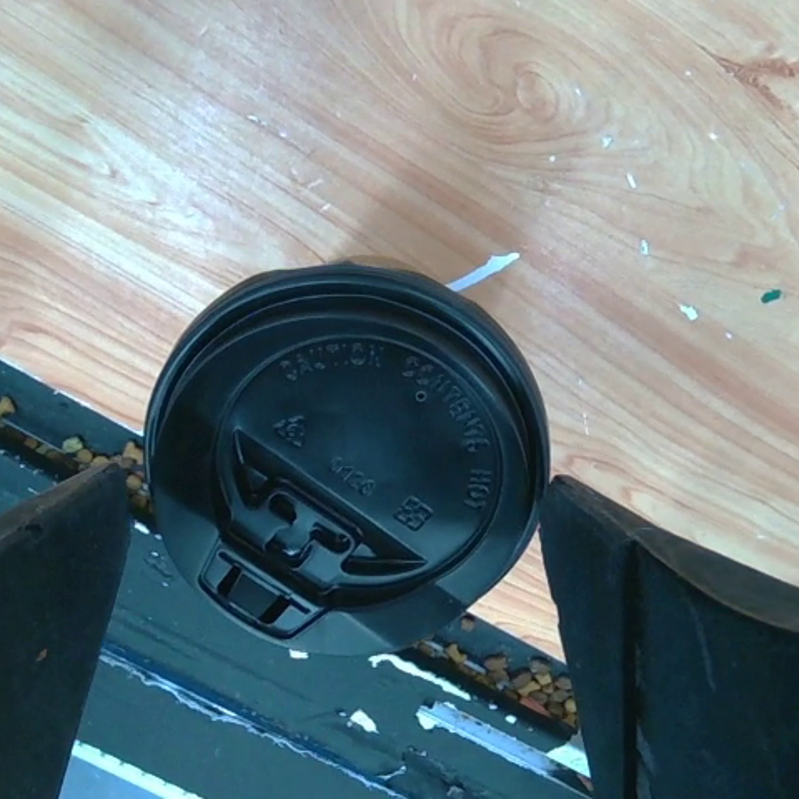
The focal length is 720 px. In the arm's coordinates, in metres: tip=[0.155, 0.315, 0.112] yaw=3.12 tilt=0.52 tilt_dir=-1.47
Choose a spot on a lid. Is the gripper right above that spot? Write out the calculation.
Lid: pixel (350, 433)
Going straight down, the gripper lands at: (332, 481)
Gap right in the image ≈ 0.005 m
Gap up in the image ≈ 0.011 m
Image right, in the arm's axes = (cos(yaw), sin(yaw)) = (cos(3.12), sin(3.12)) = (-1.000, 0.022)
Image up, in the arm's axes = (-sin(yaw), cos(yaw)) = (-0.022, -1.000)
Move = gap right × image right + gap up × image up = 0.005 × (-1.000, 0.022) + 0.011 × (-0.022, -1.000) = (-0.005, -0.011) m
Target = tip + move = (0.155, 0.315) + (-0.005, -0.011) = (0.150, 0.304) m
Distance to move = √((-0.005)² + (-0.011)²) = 0.012 m
Lined up (within 0.02 m)? 0.012 < 0.02, so yes
